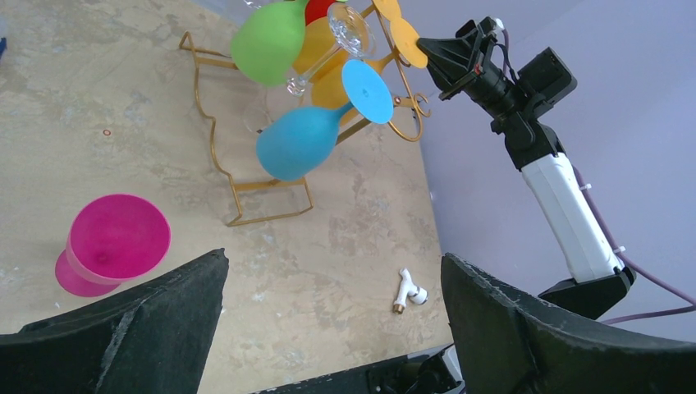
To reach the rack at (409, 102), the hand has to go right.
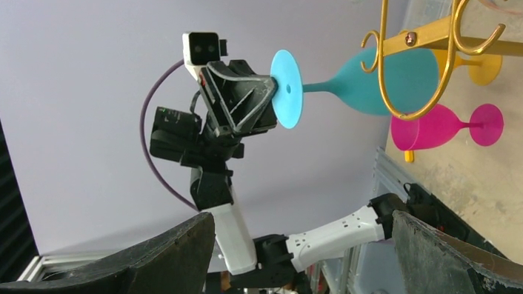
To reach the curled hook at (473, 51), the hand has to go right.
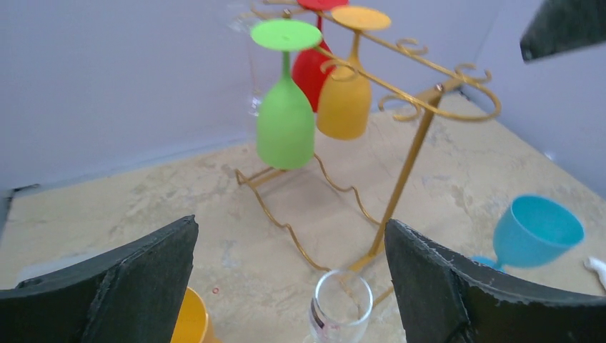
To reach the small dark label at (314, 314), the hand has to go right.
